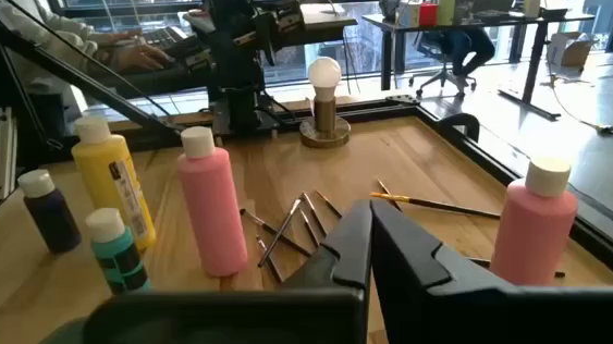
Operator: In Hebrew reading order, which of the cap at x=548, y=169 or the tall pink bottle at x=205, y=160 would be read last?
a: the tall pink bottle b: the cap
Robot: a
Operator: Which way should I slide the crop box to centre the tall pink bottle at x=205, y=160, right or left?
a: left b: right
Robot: a
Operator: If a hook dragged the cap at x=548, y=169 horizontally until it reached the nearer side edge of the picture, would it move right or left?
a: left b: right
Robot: b
